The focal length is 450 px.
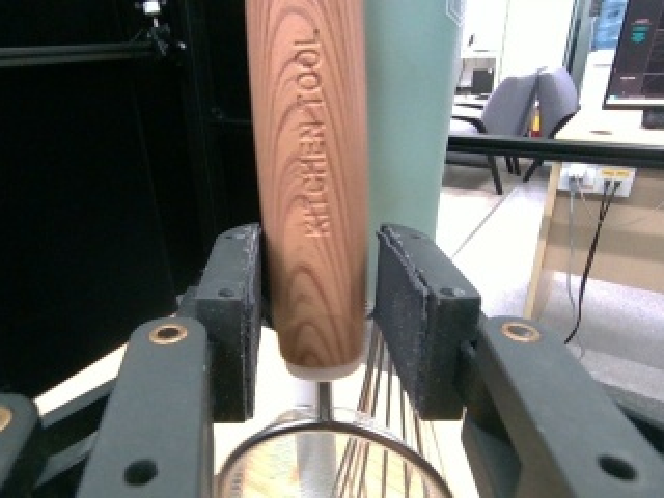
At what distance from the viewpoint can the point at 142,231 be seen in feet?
4.308

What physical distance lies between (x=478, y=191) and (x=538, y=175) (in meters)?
0.661

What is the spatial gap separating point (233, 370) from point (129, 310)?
1.401 meters

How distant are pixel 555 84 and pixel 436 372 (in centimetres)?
367.9

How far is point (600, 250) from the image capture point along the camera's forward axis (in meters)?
1.383

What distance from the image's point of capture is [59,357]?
3.797ft

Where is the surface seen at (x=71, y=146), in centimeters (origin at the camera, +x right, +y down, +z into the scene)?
(-65.5, -25.9, 107.8)

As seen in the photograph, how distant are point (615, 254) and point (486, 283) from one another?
28.82 inches

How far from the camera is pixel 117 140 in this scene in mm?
1187

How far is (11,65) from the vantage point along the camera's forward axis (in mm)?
901

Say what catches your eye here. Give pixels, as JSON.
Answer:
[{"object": "teal handle", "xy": [411, 125]}]

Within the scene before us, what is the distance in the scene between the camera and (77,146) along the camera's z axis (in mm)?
1091

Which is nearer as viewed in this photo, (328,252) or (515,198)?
(328,252)

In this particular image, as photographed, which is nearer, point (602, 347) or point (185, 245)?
point (185, 245)

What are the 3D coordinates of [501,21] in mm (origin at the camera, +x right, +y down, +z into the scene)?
(1671, -2263, 4617)

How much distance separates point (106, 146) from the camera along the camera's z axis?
1163 millimetres

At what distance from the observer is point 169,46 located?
3.949 ft

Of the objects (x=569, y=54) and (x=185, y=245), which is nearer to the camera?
(x=185, y=245)
